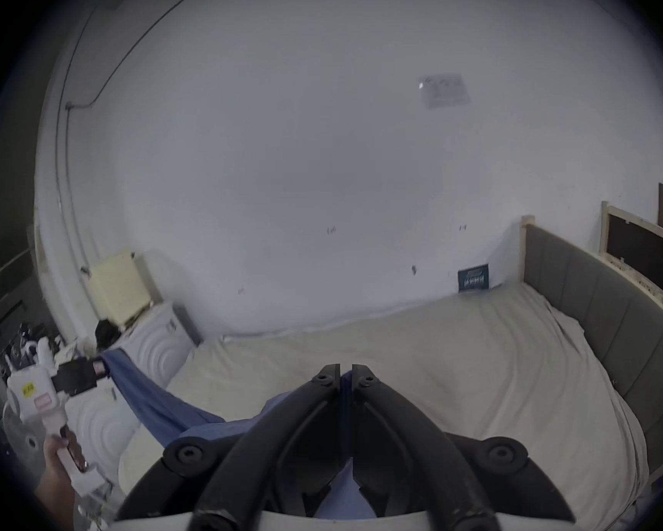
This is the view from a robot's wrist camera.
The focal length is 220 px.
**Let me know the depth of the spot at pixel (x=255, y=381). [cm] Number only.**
83.8

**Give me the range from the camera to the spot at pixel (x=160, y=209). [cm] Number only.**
115.3

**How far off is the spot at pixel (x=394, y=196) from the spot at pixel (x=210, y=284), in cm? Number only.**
120.6

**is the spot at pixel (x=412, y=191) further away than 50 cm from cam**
yes

